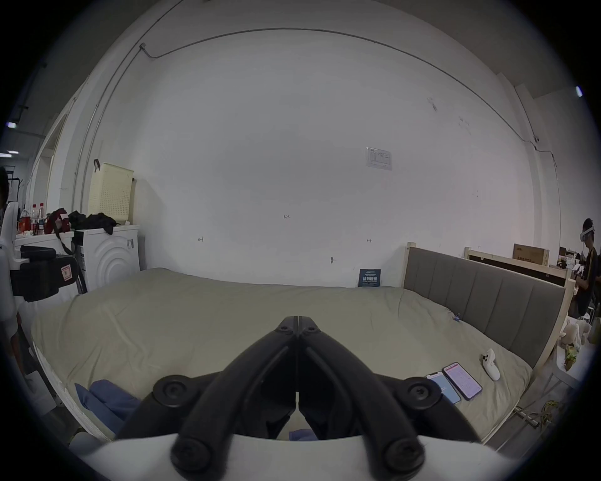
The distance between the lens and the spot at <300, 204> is 1187 millimeters.
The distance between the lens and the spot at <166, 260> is 1180 millimeters.
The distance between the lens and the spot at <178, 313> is 603 millimeters.
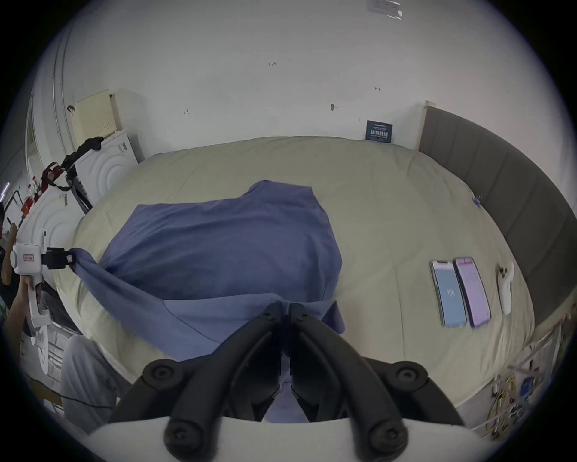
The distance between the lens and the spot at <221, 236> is 338 millimeters.
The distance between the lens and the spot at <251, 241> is 325 millimeters.
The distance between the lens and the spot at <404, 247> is 305 millimeters.
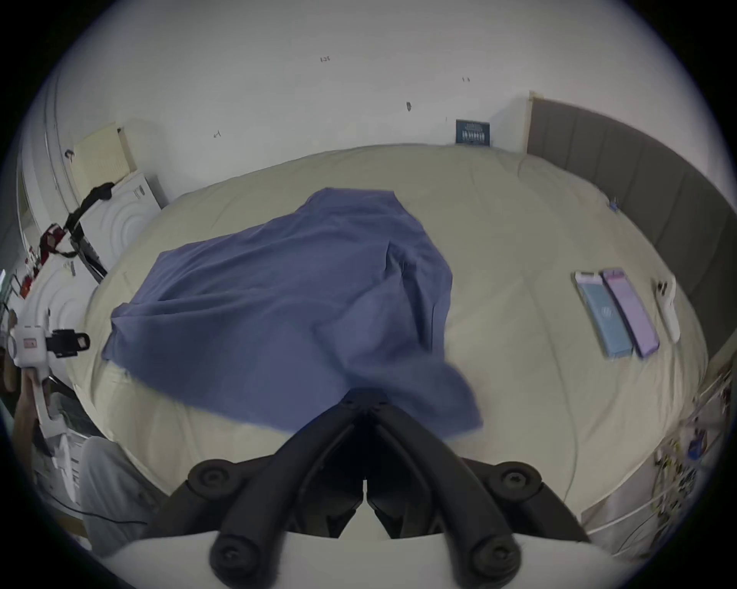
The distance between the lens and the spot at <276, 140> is 817 millimeters.
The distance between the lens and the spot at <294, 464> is 49 millimeters.
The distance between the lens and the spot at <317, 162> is 687 millimeters.
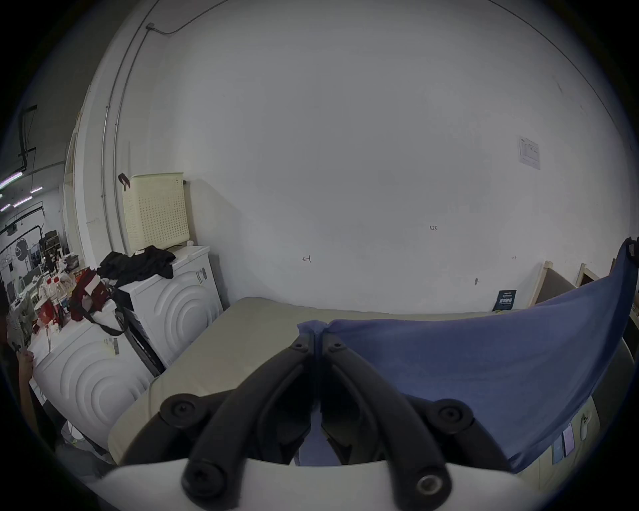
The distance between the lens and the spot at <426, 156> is 692 millimeters.
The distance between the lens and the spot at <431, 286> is 885 millimeters.
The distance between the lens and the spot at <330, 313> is 975 millimeters.
